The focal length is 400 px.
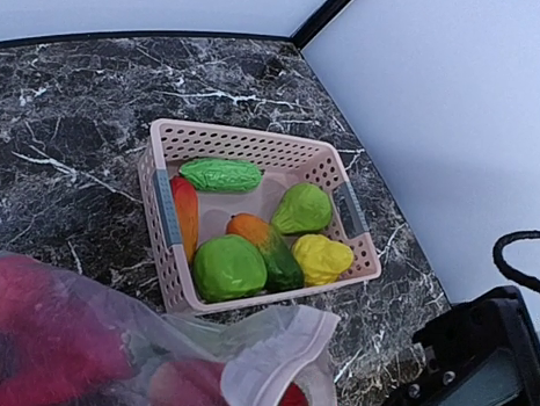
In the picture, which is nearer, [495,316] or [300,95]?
[495,316]

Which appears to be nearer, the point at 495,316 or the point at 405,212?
the point at 495,316

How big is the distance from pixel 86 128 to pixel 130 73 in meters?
0.126

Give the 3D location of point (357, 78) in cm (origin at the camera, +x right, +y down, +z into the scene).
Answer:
(19.9, -28.3, 86.1)

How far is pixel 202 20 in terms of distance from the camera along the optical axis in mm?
669

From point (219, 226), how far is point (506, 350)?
1.302ft

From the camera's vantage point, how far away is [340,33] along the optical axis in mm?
861

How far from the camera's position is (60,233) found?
37.0 centimetres

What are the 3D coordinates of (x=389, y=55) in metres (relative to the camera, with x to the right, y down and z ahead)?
(0.260, -0.320, 0.796)

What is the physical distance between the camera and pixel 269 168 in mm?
586

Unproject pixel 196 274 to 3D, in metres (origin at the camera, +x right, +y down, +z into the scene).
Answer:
(-0.076, 0.073, 0.400)

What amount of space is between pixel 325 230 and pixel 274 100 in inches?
10.41

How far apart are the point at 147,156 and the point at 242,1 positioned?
0.422 m

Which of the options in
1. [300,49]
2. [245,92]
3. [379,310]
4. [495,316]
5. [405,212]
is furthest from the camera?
[300,49]

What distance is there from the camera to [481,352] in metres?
0.143

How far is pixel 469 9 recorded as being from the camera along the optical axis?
65.8cm

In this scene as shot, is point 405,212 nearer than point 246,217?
No

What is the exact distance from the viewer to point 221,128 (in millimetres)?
461

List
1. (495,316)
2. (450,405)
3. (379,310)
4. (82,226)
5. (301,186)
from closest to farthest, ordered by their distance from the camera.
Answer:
(450,405) < (495,316) < (82,226) < (301,186) < (379,310)

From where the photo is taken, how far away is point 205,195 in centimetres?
50.1

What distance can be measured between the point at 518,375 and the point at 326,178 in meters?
0.476

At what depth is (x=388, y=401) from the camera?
0.514 feet

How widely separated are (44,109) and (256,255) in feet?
1.014
